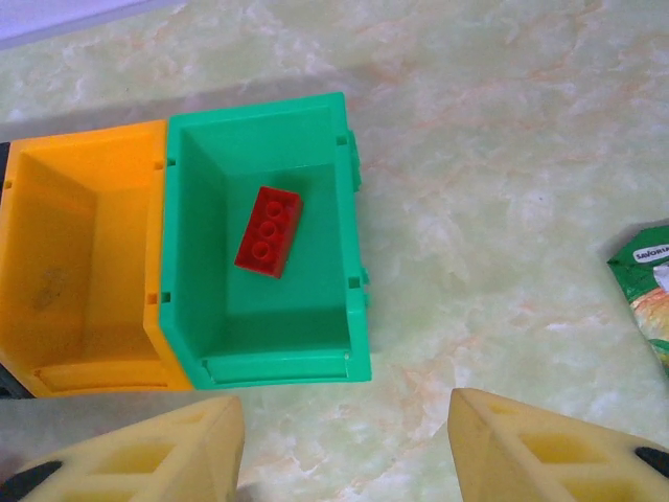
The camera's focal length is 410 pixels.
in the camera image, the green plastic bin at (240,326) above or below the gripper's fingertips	Above
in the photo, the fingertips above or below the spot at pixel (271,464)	Above
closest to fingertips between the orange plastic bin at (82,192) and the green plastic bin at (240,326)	The green plastic bin
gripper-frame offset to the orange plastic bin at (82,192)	Left 215 mm, then down 24 mm, then forward 256 mm
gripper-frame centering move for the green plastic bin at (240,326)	Left 75 mm, then down 109 mm
